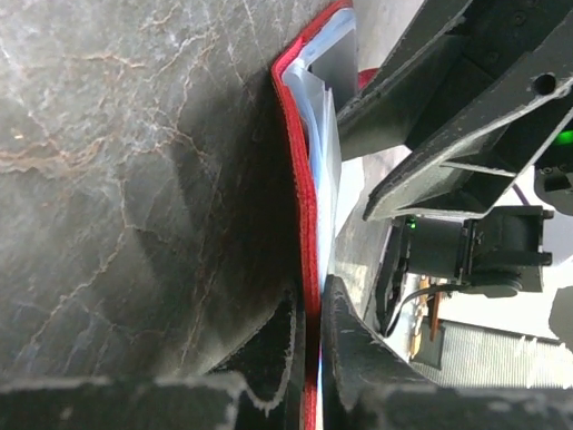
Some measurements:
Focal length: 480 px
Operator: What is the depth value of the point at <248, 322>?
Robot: 165 mm.
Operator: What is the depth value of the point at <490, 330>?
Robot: 4540 mm.
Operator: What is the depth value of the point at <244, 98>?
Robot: 141 mm.
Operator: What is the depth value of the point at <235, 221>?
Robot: 145 mm.
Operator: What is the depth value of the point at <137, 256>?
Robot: 104 mm.
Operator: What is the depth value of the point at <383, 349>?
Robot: 87 mm.
